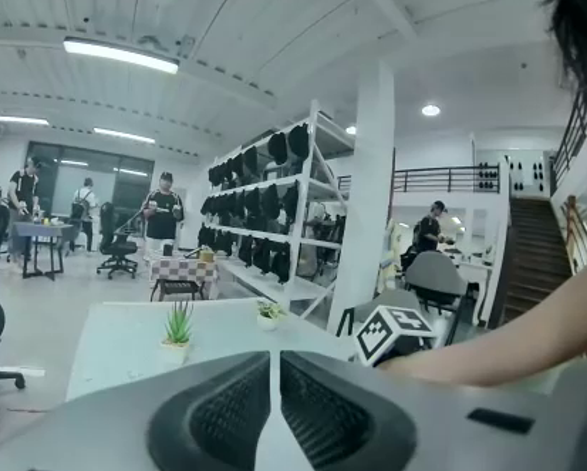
Prompt: Looking at this photo, is the spot at pixel (108, 167) farther from the camera than the spot at pixel (388, 124)?
Response: yes

Prompt: Is the spot at pixel (275, 373) nearer to the camera than the spot at pixel (365, 71), or the other way round?
Response: spot at pixel (275, 373)

Prompt: distance camera the spot at pixel (368, 273)
I need it in m.
Response: 1.60

Prompt: How far away from the viewer does the spot at pixel (229, 303) sit? I need it in m.
Response: 0.73

Prompt: Give me the direct distance from the spot at pixel (275, 373) to the spot at pixel (365, 71). I need it in m.
Response: 2.24

Prompt: The spot at pixel (253, 336): more than 0.2 meters from the lens or not?
Response: yes

Prompt: So how far is the spot at pixel (229, 303) from the spot at pixel (253, 336)? I need it in m.
Response: 0.24

Prompt: dist the spot at pixel (108, 167) to the spot at pixel (388, 124)? I need it in m.
Response: 5.68

